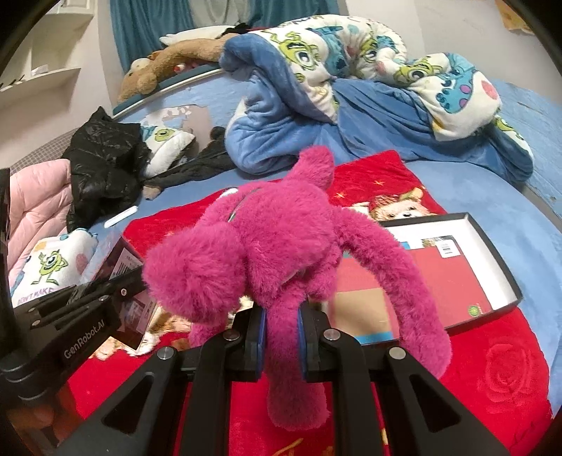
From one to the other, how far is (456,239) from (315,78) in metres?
0.601

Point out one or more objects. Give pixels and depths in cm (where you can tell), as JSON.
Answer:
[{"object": "box", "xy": [496, 257]}, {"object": "pink plush", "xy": [274, 253], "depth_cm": 8.8}]

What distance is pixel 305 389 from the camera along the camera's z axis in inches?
3.09

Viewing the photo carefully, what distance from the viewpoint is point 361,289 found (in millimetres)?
283

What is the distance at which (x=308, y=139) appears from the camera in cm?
65.8

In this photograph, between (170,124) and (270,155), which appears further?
(170,124)

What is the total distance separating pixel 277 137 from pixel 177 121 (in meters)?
0.729

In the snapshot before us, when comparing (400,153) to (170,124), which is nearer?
(400,153)

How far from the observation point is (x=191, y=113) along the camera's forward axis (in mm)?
962

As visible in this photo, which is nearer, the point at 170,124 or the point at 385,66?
the point at 385,66

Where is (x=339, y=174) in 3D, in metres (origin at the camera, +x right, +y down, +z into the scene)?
(0.164, -0.174, 0.561)

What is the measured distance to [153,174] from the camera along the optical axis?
0.902 metres

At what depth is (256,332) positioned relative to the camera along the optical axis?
0.078 metres

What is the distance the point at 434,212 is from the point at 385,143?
342mm

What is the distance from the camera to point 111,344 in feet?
0.865

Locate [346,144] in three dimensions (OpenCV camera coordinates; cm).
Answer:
(21.5, -30.1, 63.1)

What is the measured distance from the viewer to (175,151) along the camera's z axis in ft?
3.090

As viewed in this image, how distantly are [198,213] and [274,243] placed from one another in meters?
0.522
